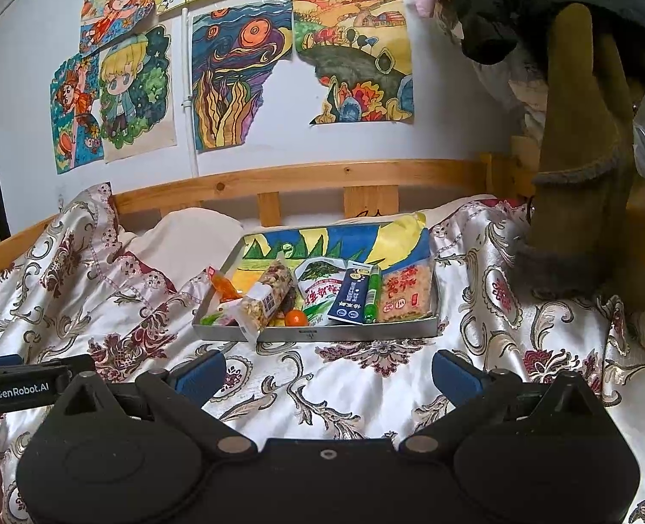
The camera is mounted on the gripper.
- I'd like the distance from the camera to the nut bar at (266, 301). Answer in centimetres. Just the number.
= 41.6
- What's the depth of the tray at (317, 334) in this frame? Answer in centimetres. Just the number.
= 40.7
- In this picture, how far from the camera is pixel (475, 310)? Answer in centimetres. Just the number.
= 37.5
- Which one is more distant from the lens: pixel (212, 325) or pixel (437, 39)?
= pixel (437, 39)
